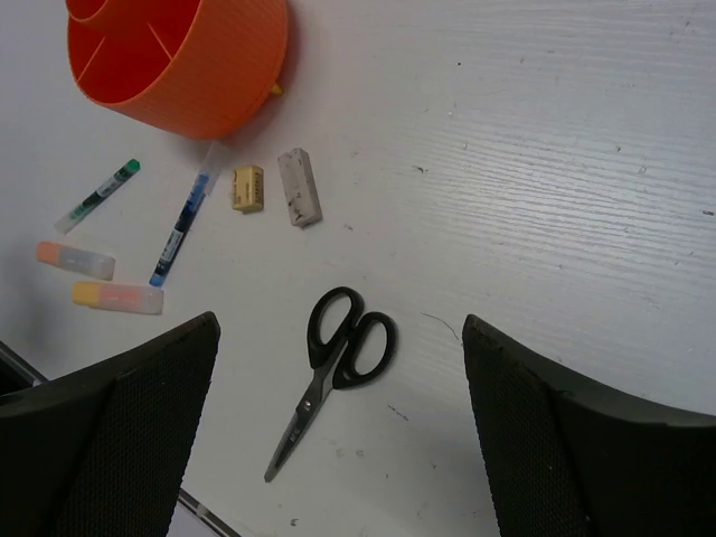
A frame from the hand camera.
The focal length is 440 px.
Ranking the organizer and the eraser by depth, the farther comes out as the eraser.
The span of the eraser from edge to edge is 25 mm.
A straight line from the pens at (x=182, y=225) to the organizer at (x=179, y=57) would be 153 mm long.
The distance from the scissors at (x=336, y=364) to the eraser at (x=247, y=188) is 149 mm.
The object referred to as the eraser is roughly 36 mm long.
